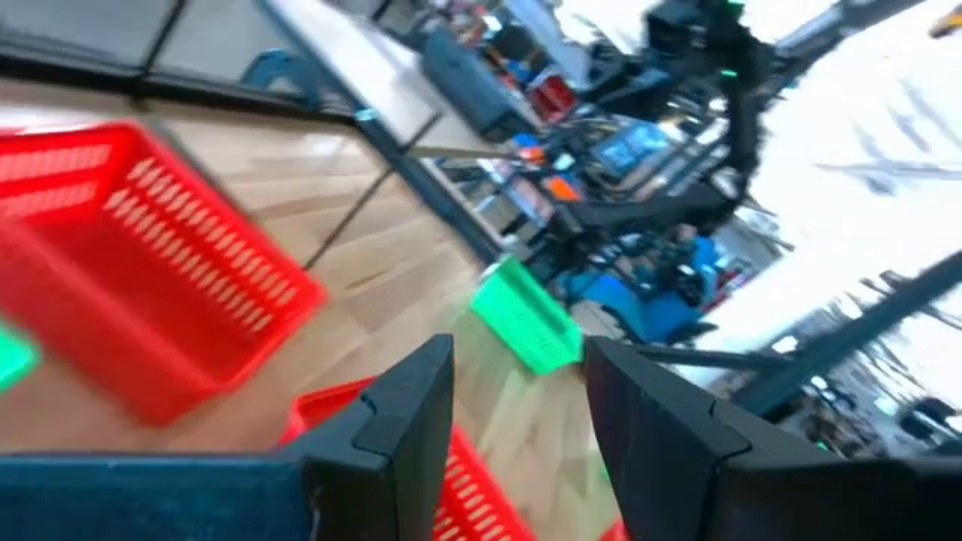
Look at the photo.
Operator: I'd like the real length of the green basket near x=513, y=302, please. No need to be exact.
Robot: 0.15 metres.
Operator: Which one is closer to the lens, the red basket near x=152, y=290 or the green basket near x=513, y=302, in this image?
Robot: The red basket.
